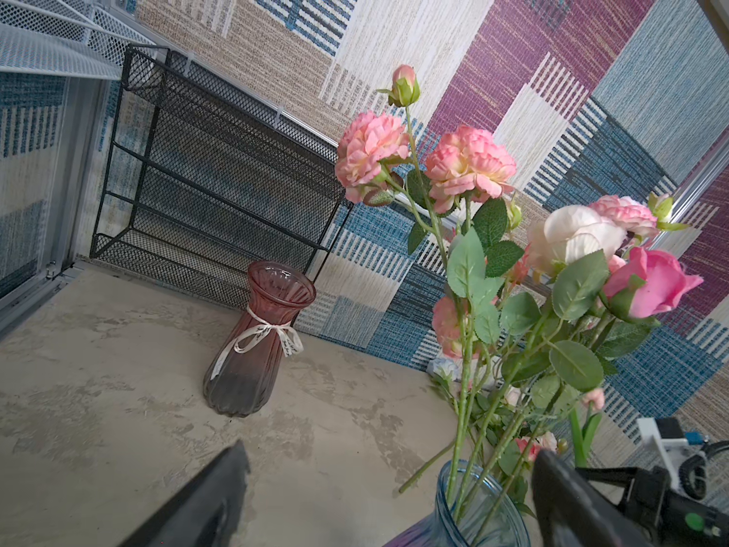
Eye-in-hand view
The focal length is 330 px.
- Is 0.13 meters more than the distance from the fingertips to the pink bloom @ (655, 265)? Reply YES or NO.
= NO.
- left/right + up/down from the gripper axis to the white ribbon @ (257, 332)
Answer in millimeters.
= left: 176 / down: 170
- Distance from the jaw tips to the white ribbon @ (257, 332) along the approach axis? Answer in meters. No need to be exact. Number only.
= 0.31
